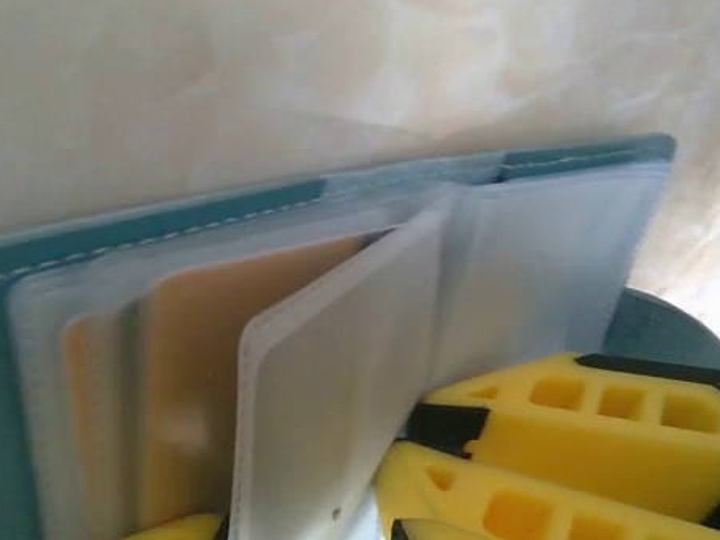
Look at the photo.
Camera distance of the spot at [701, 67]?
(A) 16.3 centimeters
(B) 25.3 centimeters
A
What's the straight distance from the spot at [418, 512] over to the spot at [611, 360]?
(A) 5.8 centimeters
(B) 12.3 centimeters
A
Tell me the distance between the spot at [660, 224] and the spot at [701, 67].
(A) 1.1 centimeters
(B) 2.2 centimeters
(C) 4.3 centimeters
C
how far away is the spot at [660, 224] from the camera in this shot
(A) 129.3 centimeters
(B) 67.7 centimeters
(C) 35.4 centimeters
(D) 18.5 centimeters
D
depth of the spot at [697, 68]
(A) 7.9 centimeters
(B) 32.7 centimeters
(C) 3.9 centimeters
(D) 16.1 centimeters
D
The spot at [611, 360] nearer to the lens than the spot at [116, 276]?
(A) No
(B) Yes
A
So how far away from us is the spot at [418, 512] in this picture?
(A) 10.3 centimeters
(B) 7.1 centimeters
A
